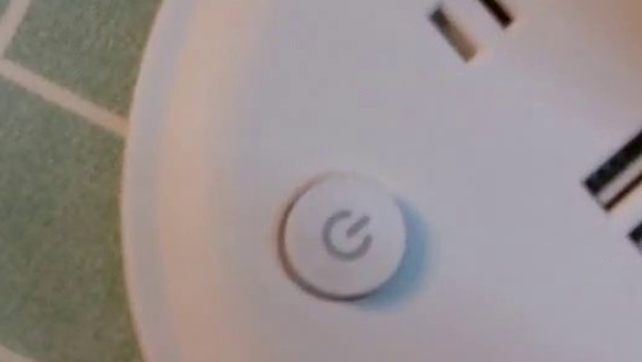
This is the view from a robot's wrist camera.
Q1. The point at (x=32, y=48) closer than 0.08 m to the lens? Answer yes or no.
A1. No

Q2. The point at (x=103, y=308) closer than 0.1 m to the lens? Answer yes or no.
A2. No

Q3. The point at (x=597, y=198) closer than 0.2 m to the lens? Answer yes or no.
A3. Yes

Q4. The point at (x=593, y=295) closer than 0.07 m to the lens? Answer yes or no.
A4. No

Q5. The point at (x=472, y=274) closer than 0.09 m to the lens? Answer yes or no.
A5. No

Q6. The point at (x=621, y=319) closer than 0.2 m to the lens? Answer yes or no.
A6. Yes

